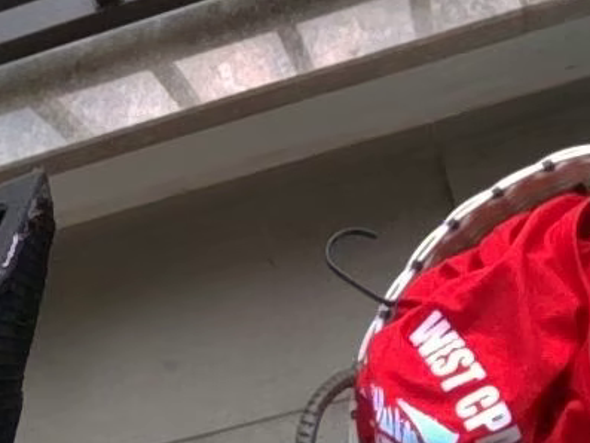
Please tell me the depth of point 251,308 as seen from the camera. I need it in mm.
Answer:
1128 mm
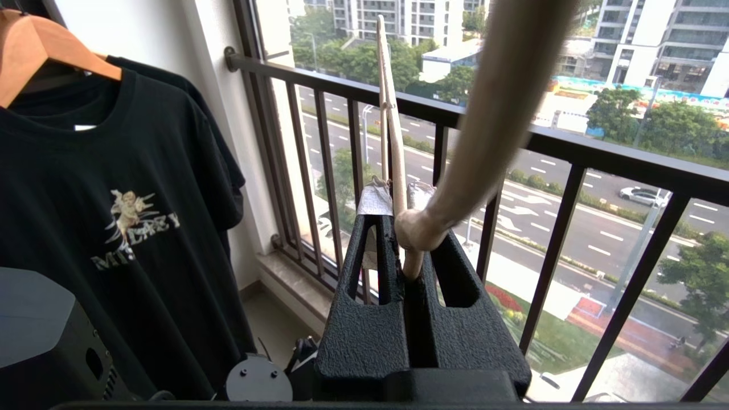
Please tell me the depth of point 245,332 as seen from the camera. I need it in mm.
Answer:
834 mm
